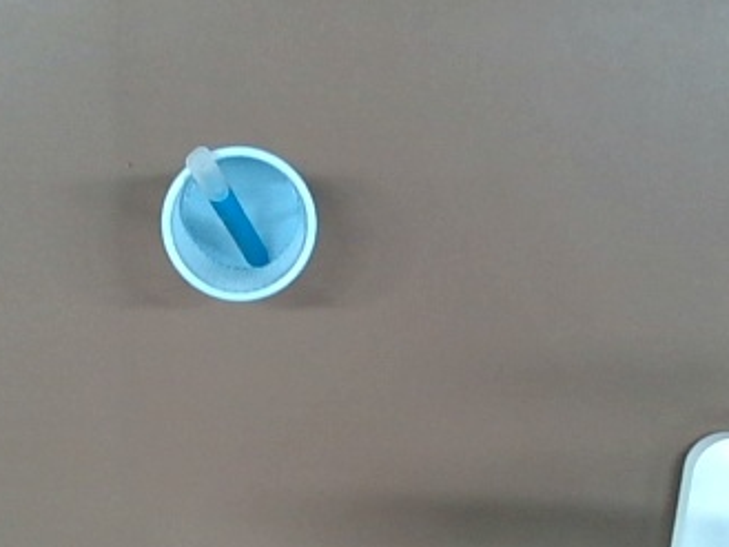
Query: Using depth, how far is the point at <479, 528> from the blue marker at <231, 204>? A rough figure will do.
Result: 32 centimeters
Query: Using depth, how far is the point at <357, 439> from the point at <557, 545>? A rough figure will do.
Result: 18 centimeters
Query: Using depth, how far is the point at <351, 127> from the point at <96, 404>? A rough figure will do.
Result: 27 centimeters
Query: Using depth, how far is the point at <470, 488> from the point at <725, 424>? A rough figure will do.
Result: 20 centimeters
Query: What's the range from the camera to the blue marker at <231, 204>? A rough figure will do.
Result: 52 centimeters
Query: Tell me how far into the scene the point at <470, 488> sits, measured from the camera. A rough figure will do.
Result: 65 centimeters
